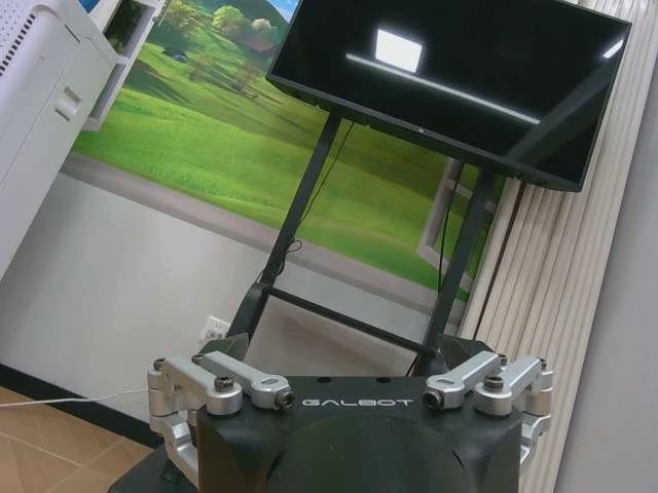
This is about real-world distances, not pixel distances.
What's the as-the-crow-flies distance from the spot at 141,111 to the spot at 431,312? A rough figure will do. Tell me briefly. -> approx 1.2 m
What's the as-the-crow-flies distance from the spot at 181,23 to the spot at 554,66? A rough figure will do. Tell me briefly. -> approx 1.3 m
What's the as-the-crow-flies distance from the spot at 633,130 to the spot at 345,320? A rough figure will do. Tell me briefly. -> approx 1.2 m
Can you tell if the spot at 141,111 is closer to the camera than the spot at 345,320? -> Nope.
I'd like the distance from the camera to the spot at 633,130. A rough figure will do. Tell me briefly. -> About 1.3 m.
